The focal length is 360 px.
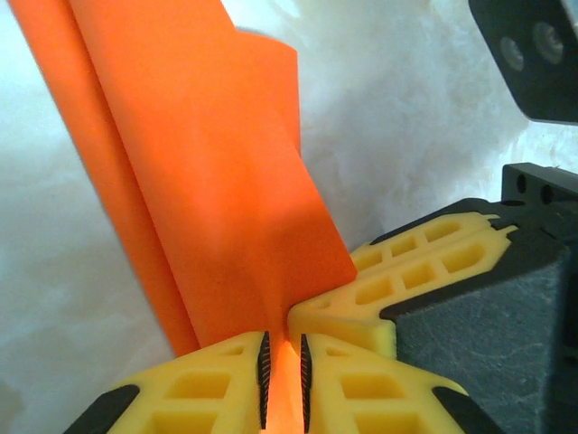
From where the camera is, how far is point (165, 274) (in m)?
0.090

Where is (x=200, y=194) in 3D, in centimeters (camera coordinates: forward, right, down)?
(8.7, -2.0, -0.6)

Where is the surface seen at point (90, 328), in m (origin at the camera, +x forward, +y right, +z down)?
(0.081, -0.044, 0.025)

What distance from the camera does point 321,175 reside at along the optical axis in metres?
0.123

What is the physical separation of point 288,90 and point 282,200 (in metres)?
0.038

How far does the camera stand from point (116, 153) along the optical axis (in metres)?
0.083

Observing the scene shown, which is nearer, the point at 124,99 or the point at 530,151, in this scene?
the point at 124,99

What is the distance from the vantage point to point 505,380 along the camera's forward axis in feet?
0.253

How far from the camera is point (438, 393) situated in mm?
61

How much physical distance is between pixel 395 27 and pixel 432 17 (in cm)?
3.1

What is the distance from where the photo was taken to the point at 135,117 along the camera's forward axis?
0.080 meters

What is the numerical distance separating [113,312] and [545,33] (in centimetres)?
12.3

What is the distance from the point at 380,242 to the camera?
0.397ft

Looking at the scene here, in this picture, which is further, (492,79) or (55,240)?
(492,79)

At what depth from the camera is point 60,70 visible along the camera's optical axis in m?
0.076

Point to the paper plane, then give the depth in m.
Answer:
[209,181], 0.088 m

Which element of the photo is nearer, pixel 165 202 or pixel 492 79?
pixel 165 202

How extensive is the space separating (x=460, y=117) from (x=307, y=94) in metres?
0.101
